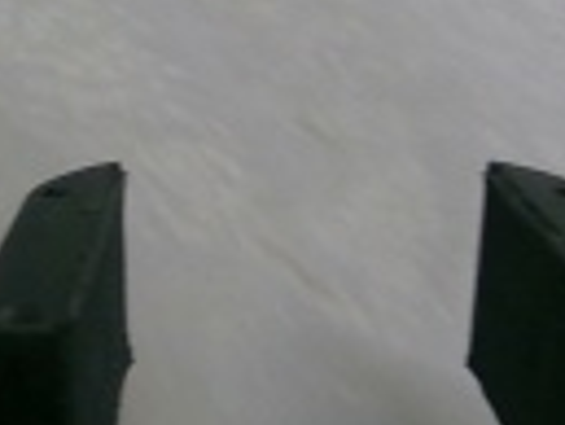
The camera is separated from point (x=159, y=208) by 14 centimeters.
Of the pair point (x=532, y=291) and point (x=291, y=291), the one farther out is point (x=291, y=291).
The direct distance between point (x=532, y=291) and point (x=159, y=208) works out to 7 centimeters.
